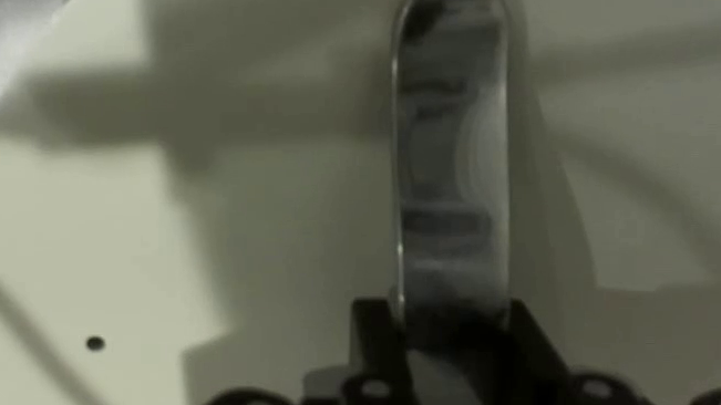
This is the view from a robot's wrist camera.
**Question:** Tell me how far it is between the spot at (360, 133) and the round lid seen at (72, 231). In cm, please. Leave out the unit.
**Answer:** 6.1

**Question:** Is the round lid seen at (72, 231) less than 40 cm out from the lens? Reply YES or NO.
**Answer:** YES

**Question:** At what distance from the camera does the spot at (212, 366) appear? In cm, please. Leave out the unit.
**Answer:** 17.5

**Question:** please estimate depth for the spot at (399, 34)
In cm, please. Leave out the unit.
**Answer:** 15.0

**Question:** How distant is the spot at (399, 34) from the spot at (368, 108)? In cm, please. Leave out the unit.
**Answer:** 1.7

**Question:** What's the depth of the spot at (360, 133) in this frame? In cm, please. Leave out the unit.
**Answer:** 16.2

